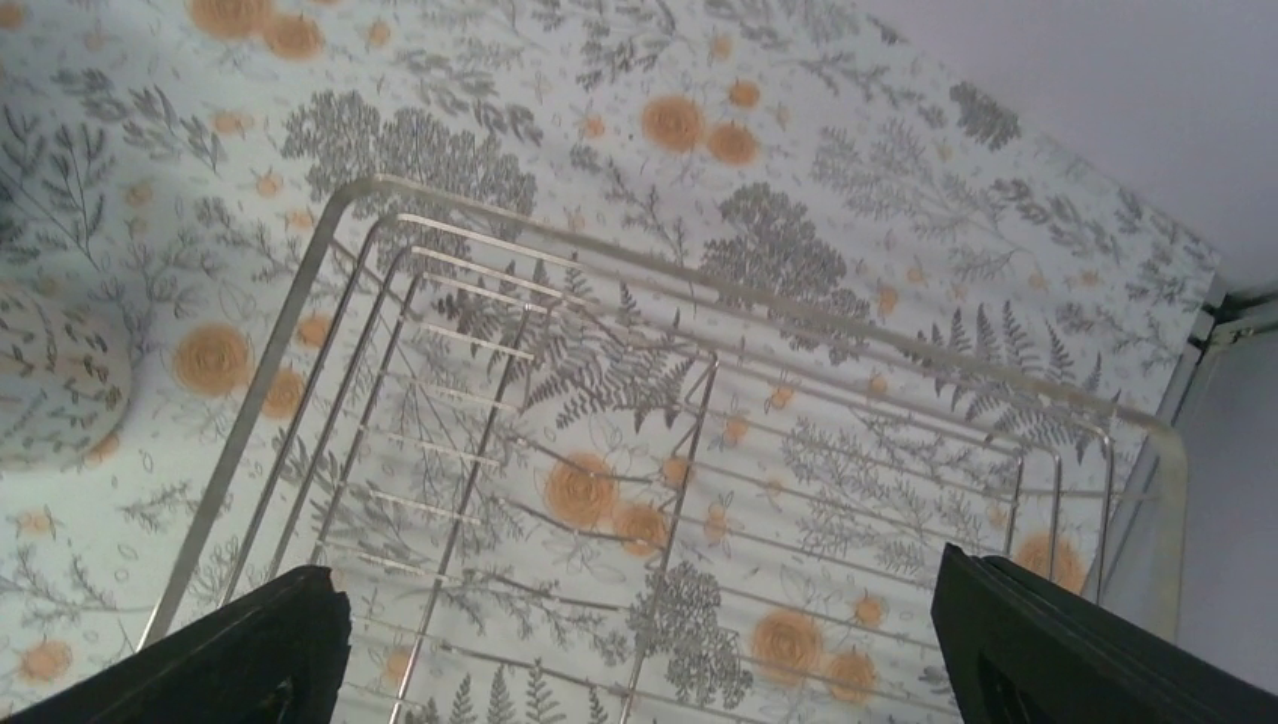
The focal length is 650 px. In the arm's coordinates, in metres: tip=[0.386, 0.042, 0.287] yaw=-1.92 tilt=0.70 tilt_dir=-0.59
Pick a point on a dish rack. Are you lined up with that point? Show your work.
Dish rack: at (627, 474)
Going straight down, the gripper lands at: (566, 541)
Gap right in the picture: about 0.034 m
Gap up in the picture: about 0.037 m
Picture right, in the arm's axes = (cos(yaw), sin(yaw)) = (cos(-1.92), sin(-1.92)) = (-0.342, -0.940)
Picture up, in the arm's axes = (-sin(yaw), cos(yaw)) = (0.940, -0.342)
Move = gap right * picture right + gap up * picture up = 0.034 * (-0.342, -0.940) + 0.037 * (0.940, -0.342) = (0.023, -0.045) m
Goal = tip + move = (0.386, 0.042) + (0.023, -0.045) = (0.409, -0.003) m
Length of the move = sqrt(0.023^2 + (-0.045)^2) = 0.051 m
Lined up (within 0.02 m)? 0.051 >= 0.02, so no
